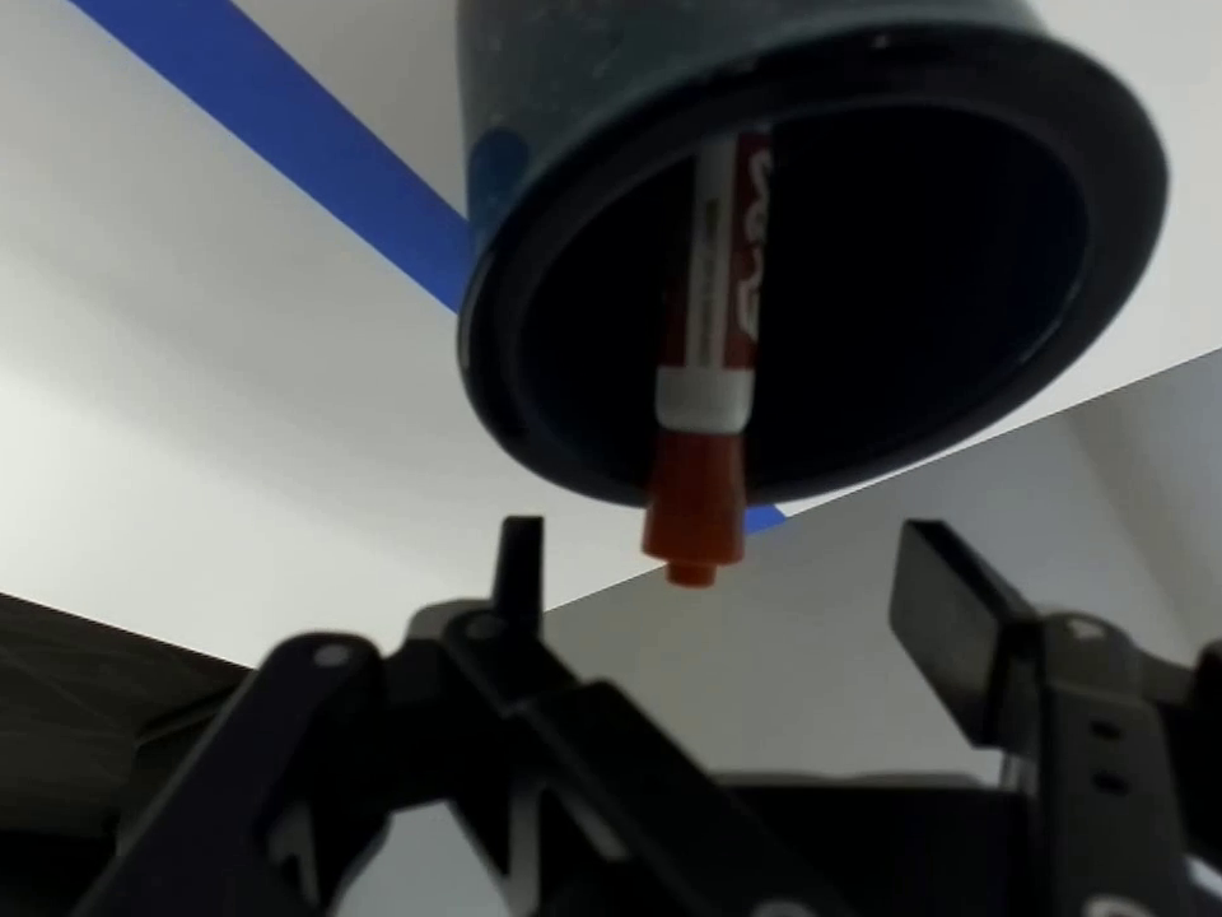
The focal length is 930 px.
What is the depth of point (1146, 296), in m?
0.281
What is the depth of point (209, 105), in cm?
19.7
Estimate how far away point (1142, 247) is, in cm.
13.7
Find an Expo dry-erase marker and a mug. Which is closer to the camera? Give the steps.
Expo dry-erase marker: at (709, 317), depth ≈ 15.7 cm
Mug: at (603, 77), depth ≈ 11.9 cm
Comparison: 11.9 < 15.7
Closer to the camera: mug
